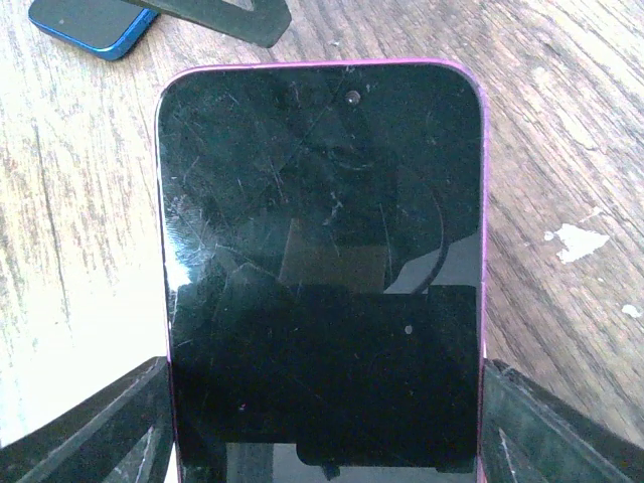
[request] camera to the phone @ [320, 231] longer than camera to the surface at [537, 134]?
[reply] no
